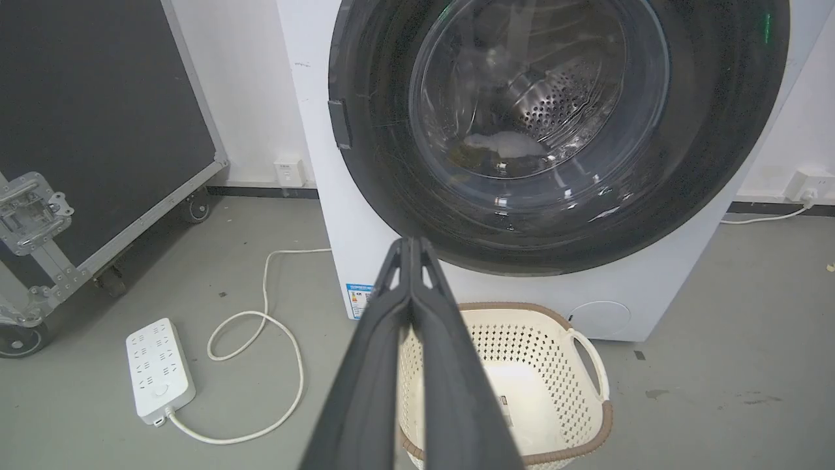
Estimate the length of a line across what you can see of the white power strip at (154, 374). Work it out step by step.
Real size ≈ 10.5 cm
Endpoints: (132, 382), (186, 364)
Size in the image = sqrt((186 - 132)^2 + (382 - 364)^2) = 57 px
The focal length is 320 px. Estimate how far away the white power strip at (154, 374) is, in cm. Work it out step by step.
Distance from the camera = focal length * real size / size in the image = 320 * 10.5 / 57 = 58.9 cm
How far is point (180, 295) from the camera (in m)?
0.846
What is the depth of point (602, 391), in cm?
42.3
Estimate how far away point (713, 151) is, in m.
0.347
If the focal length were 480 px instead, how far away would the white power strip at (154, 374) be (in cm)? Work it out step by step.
Distance from the camera = focal length * real size / size in the image = 480 * 10.5 / 57 = 88.4 cm
